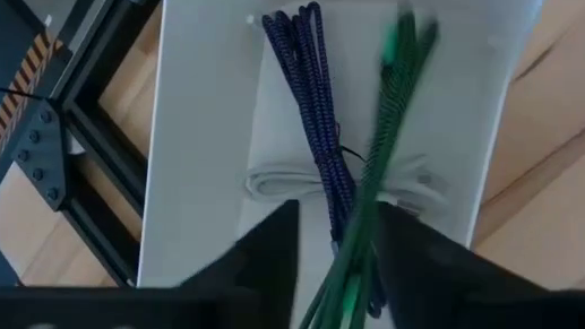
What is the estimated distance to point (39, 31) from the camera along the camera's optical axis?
149.8 cm

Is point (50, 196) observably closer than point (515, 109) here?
No

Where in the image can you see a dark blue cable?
(307, 87)

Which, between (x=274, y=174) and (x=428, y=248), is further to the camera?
(x=274, y=174)

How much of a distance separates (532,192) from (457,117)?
0.053 m

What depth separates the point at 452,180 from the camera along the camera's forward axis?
0.629 feet

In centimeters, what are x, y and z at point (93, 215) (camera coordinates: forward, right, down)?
(27.3, -14.5, 3.7)

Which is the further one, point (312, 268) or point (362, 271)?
point (312, 268)

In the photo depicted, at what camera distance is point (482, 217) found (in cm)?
18.8

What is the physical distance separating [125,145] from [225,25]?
13.1 centimetres

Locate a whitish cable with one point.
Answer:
(274, 184)

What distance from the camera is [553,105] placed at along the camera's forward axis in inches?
6.72

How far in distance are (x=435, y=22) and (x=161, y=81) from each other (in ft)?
0.457

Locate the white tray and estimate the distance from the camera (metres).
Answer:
(183, 121), 0.175 metres

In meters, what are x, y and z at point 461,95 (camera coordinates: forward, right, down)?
(0.186, 0.088, -0.036)

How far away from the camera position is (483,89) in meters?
0.181

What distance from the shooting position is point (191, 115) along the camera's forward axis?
0.586 ft

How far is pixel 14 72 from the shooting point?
158.0 centimetres

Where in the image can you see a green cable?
(392, 121)

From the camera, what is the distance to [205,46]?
175 mm

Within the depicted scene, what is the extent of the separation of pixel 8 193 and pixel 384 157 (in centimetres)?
33.4
